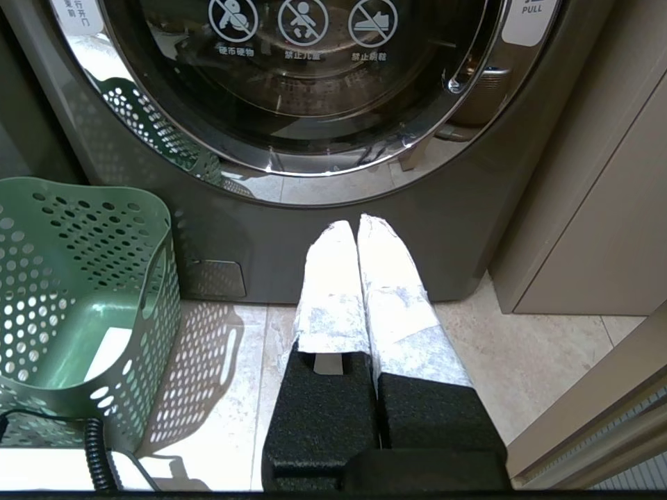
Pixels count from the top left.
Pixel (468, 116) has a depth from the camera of 555 mm.
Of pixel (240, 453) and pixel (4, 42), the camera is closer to pixel (4, 42).
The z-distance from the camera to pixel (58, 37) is 480 mm.
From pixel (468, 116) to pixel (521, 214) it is 287 mm.
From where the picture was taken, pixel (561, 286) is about 828 mm away.
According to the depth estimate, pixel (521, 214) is 775 mm from the camera.
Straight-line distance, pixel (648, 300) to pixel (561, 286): 194 mm.
